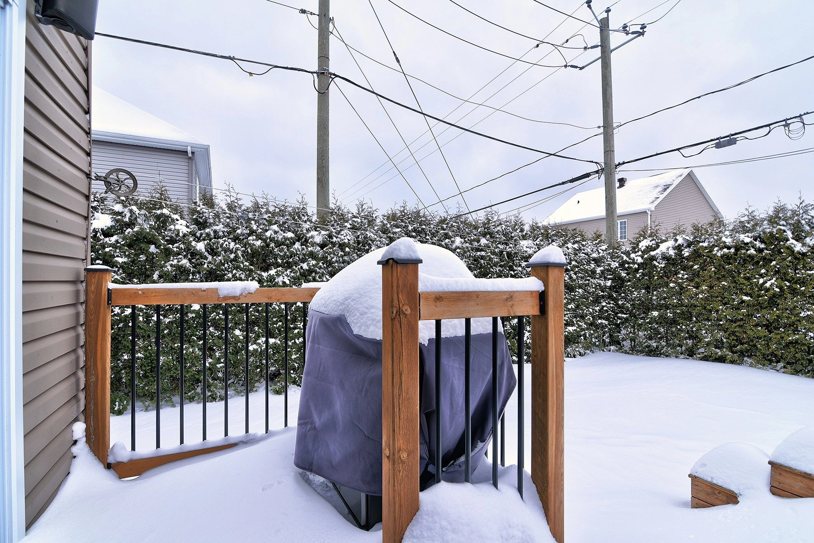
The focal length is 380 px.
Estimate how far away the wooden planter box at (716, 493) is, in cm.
154.9
